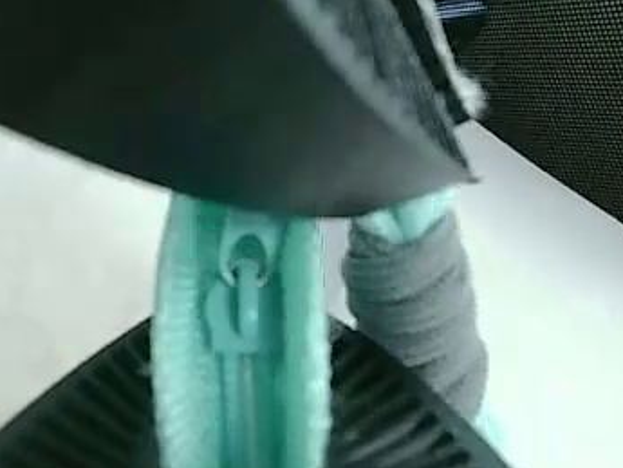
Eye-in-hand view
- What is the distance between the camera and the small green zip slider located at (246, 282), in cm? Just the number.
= 10.7
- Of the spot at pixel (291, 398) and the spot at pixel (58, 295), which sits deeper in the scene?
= spot at pixel (58, 295)
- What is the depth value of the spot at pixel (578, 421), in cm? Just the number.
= 40.2
